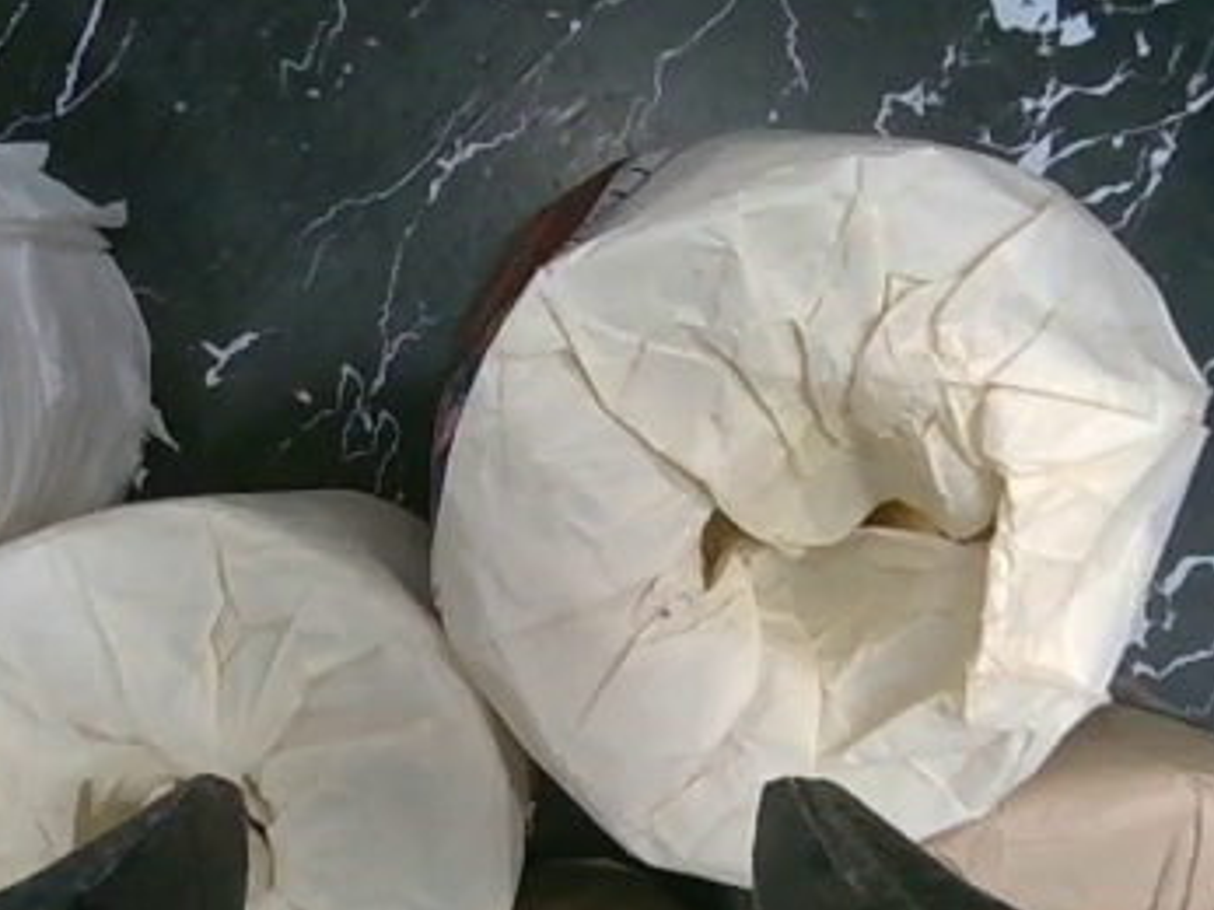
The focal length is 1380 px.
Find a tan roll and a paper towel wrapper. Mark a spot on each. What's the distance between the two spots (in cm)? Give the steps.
Tan roll: at (1156, 841), depth ≈ 21.9 cm
Paper towel wrapper: at (823, 456), depth ≈ 21.4 cm
Offset in the image plane ≈ 8.2 cm
Depth offset = 21.9 - 21.4 = 0.5 cm
Total distance = √(offset in the image plane² + depth offset²) = √(8.2² + 0.5²) = 8.2 cm
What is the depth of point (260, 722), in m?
0.21
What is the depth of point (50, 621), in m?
0.21
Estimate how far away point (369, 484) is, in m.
0.32
